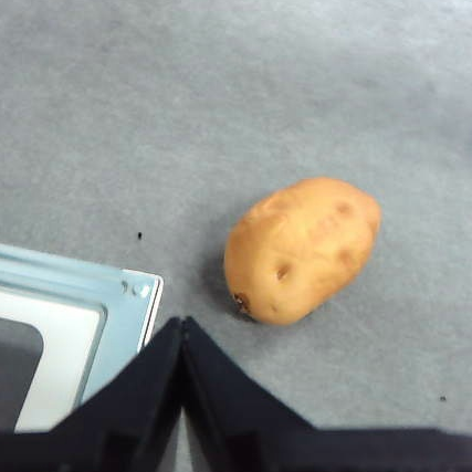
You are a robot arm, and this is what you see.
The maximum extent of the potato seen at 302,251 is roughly 9.0 centimetres.
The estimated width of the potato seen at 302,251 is 6.0 centimetres.
